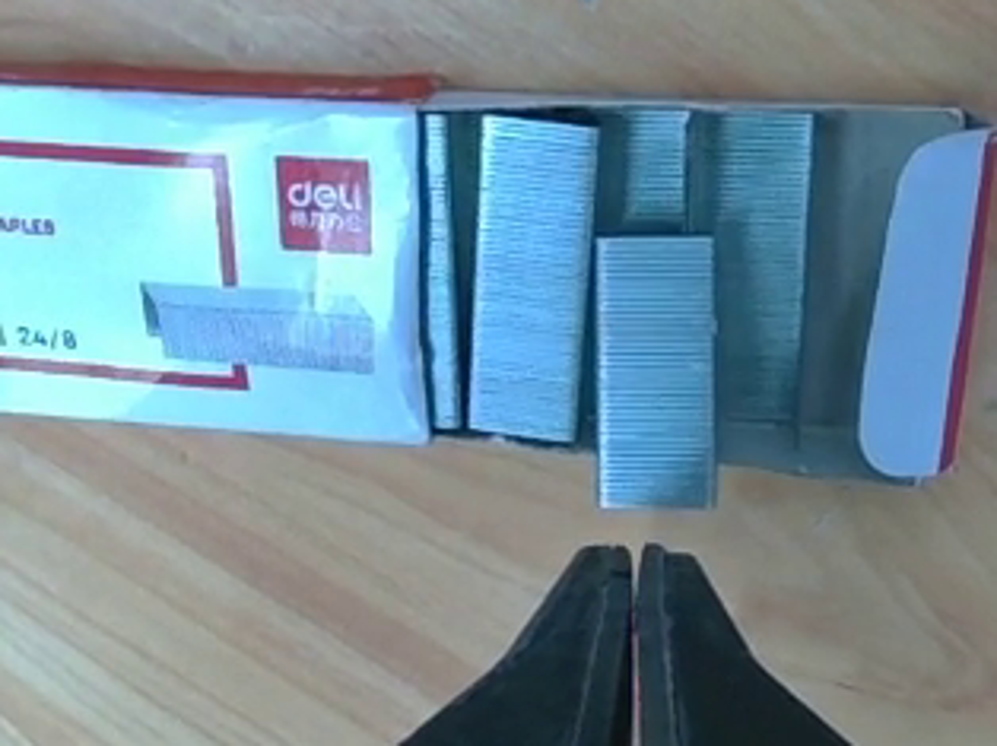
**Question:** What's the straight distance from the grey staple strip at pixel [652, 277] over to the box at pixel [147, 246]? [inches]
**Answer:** around 2.1 inches

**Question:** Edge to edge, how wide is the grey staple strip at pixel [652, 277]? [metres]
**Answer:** around 0.012 metres

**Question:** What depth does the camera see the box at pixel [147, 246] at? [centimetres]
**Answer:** around 14.6 centimetres

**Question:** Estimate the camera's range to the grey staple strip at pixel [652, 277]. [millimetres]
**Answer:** around 141 millimetres

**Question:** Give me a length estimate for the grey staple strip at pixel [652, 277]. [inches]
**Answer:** around 1.1 inches

